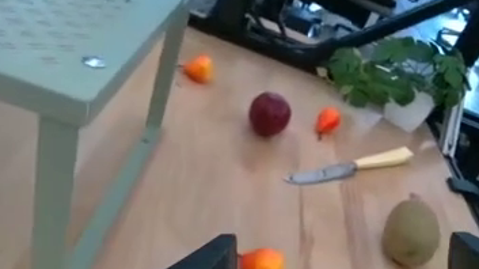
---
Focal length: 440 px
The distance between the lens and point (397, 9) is 1024 mm.
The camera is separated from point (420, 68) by 618 mm.
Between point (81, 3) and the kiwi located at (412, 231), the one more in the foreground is point (81, 3).
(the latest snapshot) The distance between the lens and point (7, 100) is 171 mm.
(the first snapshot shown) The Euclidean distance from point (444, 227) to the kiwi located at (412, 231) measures 122 mm.
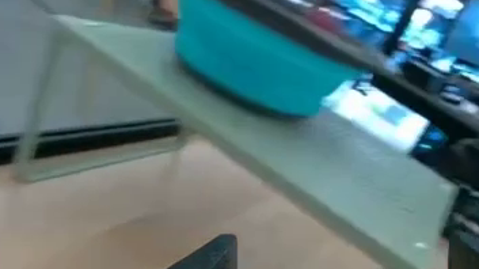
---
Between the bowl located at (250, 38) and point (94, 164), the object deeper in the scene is point (94, 164).
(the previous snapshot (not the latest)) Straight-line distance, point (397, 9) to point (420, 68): 465 mm.
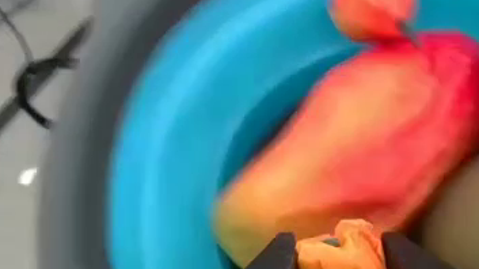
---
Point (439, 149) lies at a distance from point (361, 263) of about 58 mm.
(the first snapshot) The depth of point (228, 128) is 485 mm.
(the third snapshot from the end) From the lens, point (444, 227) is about 459 mm away.
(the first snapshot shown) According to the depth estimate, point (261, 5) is 701 mm from the camera.
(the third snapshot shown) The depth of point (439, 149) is 126 mm.
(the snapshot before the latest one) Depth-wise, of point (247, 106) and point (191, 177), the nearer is point (247, 106).
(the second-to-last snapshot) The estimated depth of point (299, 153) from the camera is 312 mm.
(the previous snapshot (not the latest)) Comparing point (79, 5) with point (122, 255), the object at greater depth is point (79, 5).
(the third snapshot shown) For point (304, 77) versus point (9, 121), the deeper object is point (9, 121).
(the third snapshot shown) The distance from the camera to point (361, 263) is 85 mm.
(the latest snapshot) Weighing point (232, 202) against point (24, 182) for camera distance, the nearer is point (232, 202).
